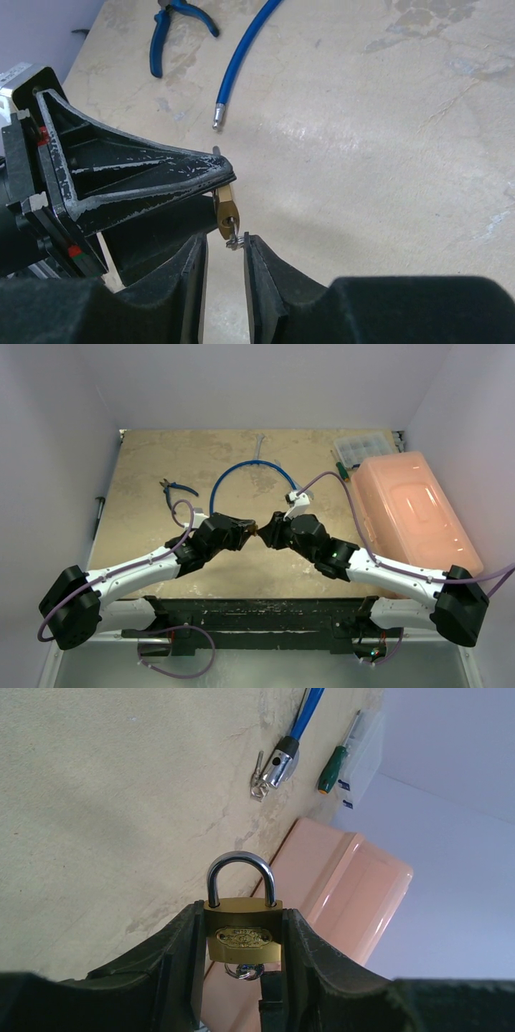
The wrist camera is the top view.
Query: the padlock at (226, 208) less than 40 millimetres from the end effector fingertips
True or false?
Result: True.
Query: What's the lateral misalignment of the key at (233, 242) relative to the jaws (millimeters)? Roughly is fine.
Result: 4 right
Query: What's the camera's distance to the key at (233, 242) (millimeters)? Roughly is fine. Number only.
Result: 170
